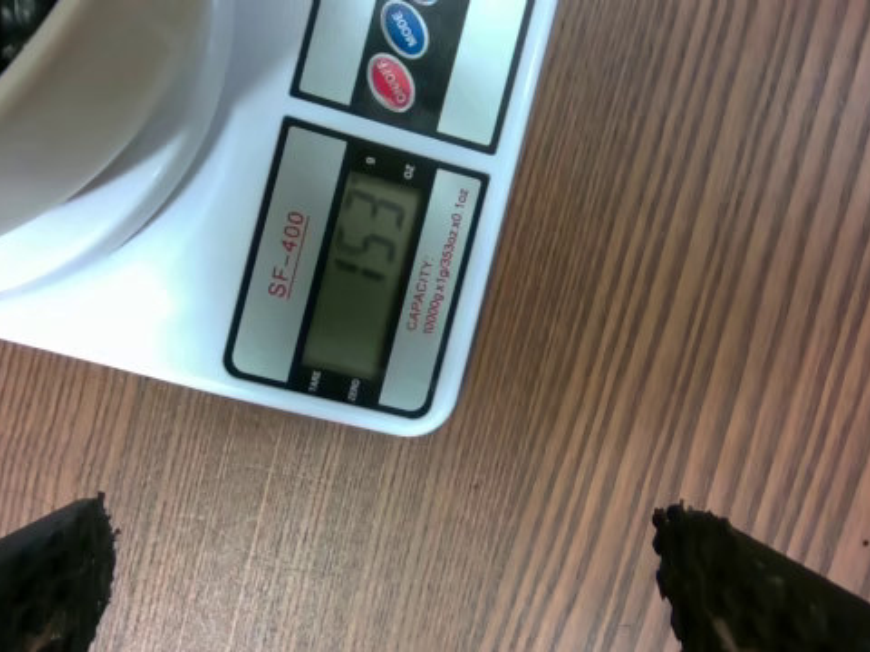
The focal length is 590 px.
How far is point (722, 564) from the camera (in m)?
0.083
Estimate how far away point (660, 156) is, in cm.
17.1
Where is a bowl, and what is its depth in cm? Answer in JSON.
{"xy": [46, 129], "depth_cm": 8.0}
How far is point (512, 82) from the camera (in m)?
0.155
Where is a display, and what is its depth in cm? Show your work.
Pixel: (352, 325)
Edges: (340, 372), (386, 182)
Span in pixels = √((386 − 340)² + (372 − 182)²) = 195 px
True span ≈ 5.1 cm
Distance = focal length × true span ÷ span in pixels = 590 × 5.1 ÷ 195 = 15.4 cm
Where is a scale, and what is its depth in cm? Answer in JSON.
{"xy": [260, 268], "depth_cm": 15.1}
